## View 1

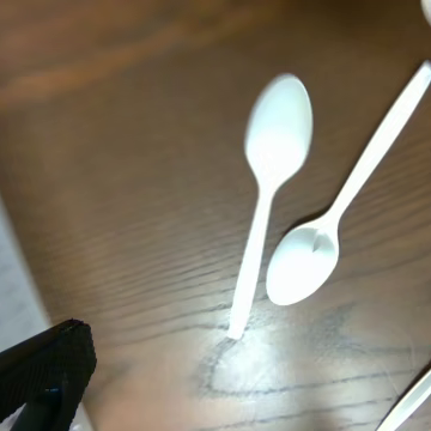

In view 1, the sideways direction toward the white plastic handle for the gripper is right.
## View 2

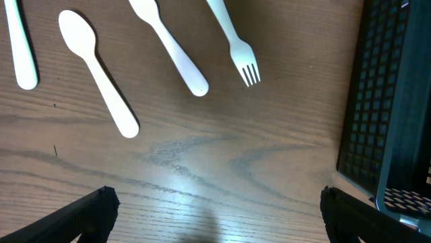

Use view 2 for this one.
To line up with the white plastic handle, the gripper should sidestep left.
